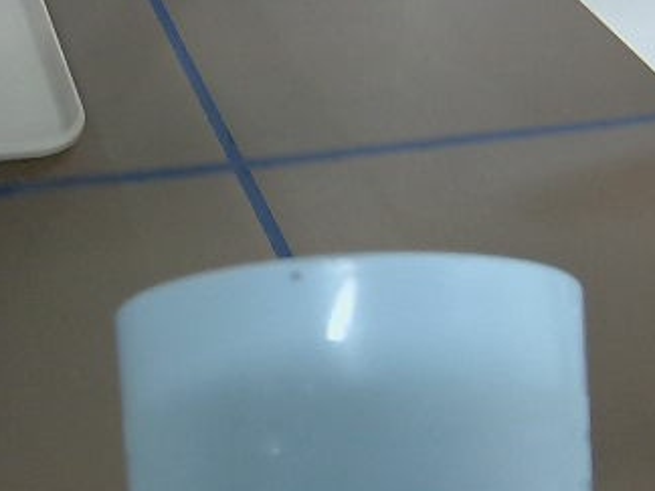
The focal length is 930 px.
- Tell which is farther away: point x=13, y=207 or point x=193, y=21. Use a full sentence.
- Depth comparison of point x=13, y=207 and point x=193, y=21: the farther is point x=193, y=21.
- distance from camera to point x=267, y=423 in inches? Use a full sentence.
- Point x=267, y=423 sits 4.7 in from the camera.
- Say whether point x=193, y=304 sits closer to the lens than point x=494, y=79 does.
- Yes.
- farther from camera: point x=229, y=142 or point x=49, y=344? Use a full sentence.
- Measured from the camera, the farther of point x=229, y=142 and point x=49, y=344 is point x=229, y=142.
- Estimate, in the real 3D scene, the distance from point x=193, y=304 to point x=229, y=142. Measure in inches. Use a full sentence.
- The distance of point x=193, y=304 from point x=229, y=142 is about 19.8 in.
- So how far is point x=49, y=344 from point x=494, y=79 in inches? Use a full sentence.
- The actual distance between point x=49, y=344 and point x=494, y=79 is close to 16.9 in.
